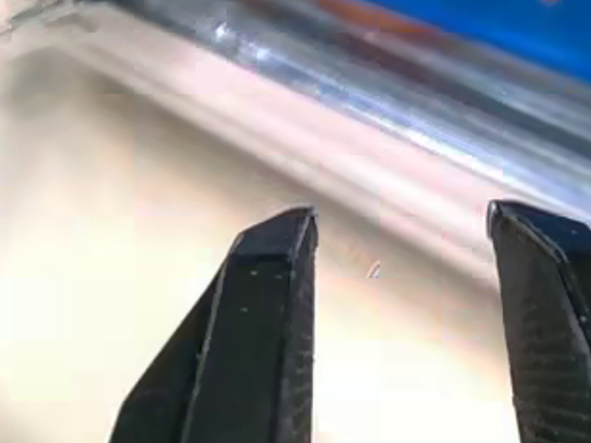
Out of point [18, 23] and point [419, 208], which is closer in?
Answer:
Point [419, 208]
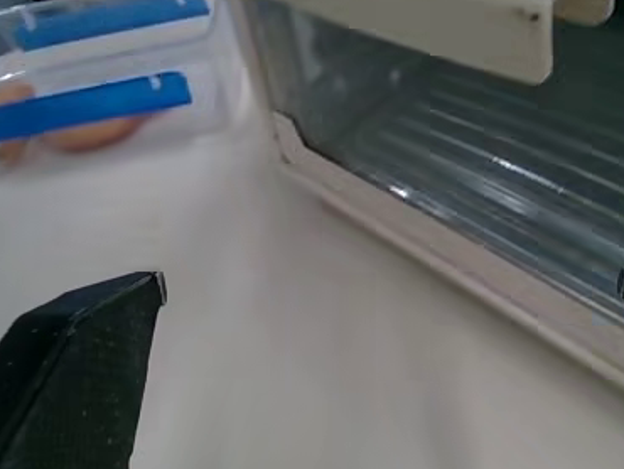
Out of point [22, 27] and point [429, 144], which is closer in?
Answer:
Point [429, 144]
